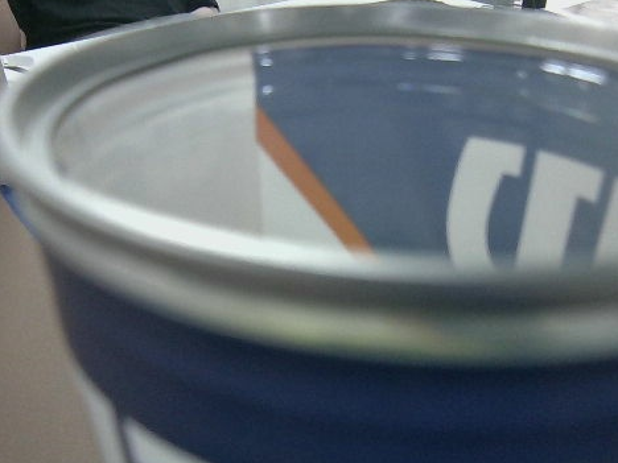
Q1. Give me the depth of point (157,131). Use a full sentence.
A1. Looking through the camera, point (157,131) is about 188 millimetres away.

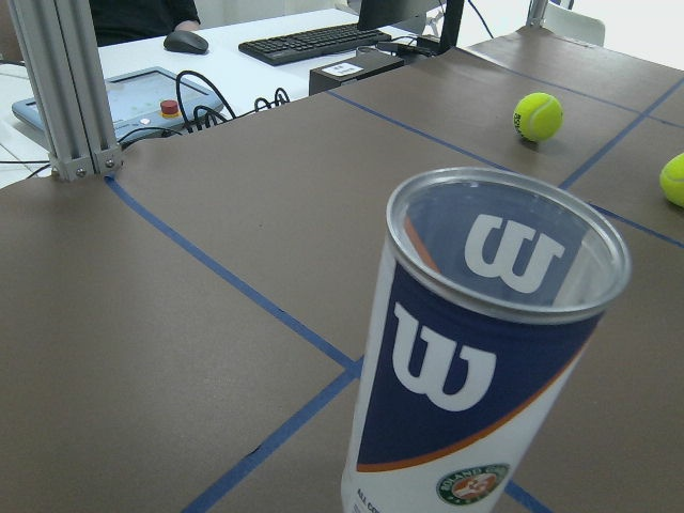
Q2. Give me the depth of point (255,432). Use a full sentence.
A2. Looking through the camera, point (255,432) is about 327 millimetres away.

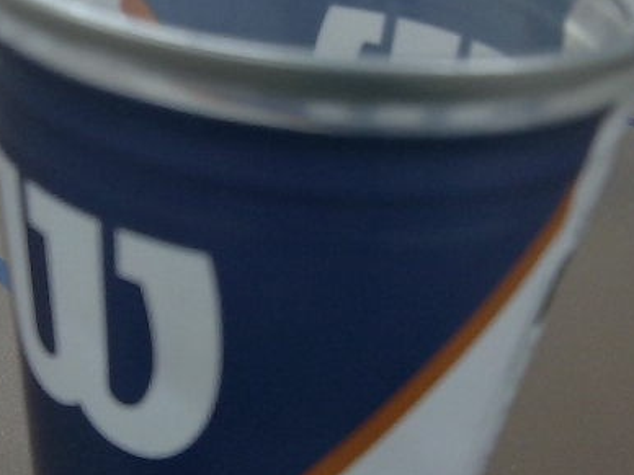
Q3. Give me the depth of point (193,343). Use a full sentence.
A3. Looking through the camera, point (193,343) is about 121 millimetres away.

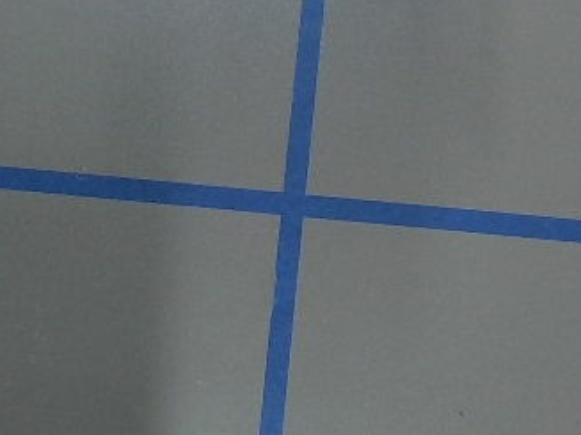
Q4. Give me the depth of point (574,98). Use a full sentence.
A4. Looking through the camera, point (574,98) is about 375 millimetres away.

